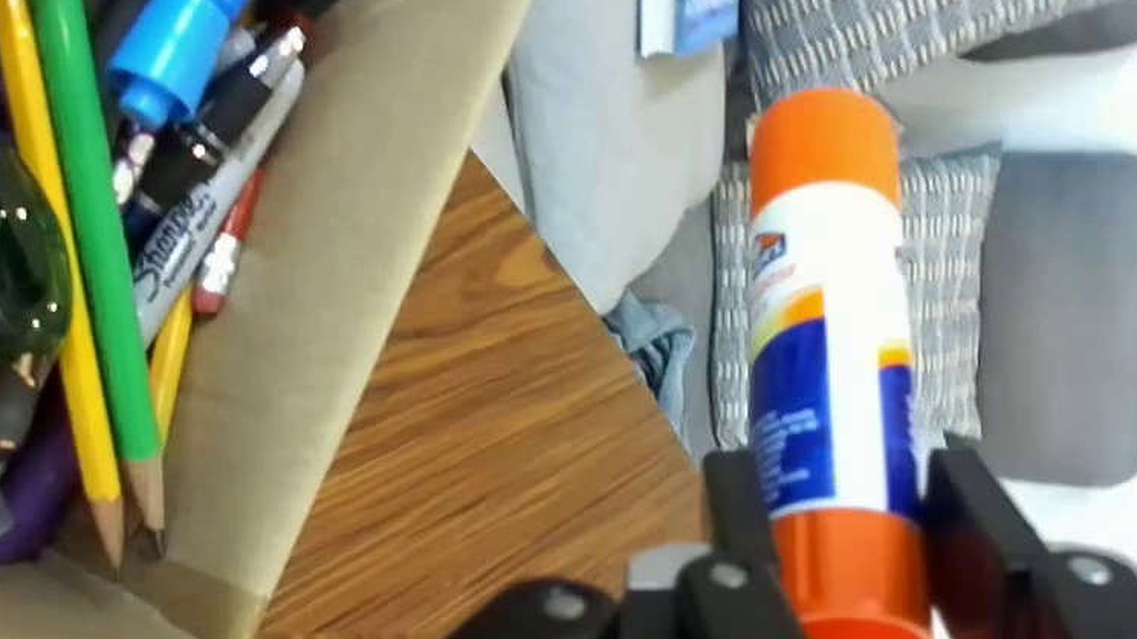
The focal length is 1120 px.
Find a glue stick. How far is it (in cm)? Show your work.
Location: (830, 308)
Edge pixels: (750, 388), (914, 377)
Apparent span = √((914 − 750)² + (388 − 377)²) = 164 px
Actual span ≈ 2.5 cm
Distance from the camera = focal length × actual span ÷ apparent span = 1120 × 2.5 ÷ 164 = 17.1 cm
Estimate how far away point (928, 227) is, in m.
1.76
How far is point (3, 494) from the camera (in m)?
0.24
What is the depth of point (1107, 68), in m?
1.81
